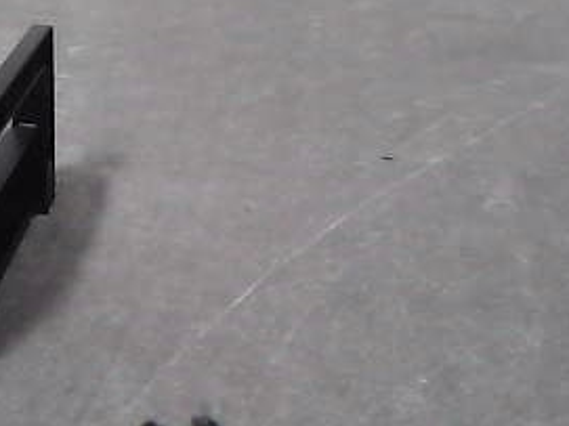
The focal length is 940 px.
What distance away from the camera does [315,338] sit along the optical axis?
0.338m

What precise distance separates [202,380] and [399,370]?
0.225 feet

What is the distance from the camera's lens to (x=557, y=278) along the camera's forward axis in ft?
1.282

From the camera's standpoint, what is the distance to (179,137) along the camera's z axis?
456 millimetres

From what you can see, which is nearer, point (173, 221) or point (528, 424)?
point (528, 424)

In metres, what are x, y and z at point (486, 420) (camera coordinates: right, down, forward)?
(0.064, 0.067, 0.314)

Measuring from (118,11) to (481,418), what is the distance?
373 mm

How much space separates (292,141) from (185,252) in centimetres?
11.4

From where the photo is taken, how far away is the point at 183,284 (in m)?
0.354

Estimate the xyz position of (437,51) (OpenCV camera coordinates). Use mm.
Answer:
(91, -98, 589)

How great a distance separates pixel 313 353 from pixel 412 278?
0.216 ft

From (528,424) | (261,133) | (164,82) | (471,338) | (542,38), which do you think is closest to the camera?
(528,424)

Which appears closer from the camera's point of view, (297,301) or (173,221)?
(297,301)

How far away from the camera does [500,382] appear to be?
33.1 centimetres

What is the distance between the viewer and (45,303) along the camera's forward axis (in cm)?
33.5

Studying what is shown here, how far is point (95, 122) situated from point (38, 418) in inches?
8.02

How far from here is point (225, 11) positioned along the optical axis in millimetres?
608

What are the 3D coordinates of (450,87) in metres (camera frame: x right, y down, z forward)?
(0.091, -0.070, 0.543)

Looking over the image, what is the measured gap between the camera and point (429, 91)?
1.761 ft

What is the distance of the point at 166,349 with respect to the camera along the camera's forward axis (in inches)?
12.69

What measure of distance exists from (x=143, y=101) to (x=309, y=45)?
0.435ft

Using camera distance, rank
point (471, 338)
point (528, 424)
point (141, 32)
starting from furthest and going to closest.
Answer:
point (141, 32), point (471, 338), point (528, 424)

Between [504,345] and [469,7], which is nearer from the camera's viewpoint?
[504,345]
